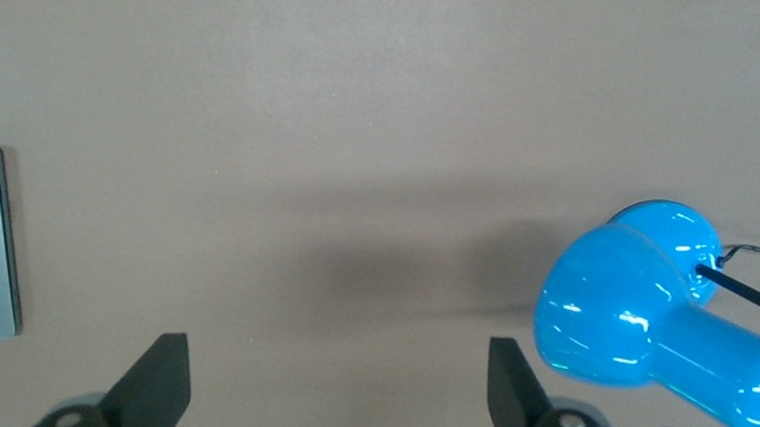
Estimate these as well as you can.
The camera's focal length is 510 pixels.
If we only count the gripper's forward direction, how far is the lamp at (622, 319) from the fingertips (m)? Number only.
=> 0.138
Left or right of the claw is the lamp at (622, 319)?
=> right
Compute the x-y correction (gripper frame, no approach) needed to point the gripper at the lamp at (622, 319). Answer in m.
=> 0.161 to the right; 0.052 down
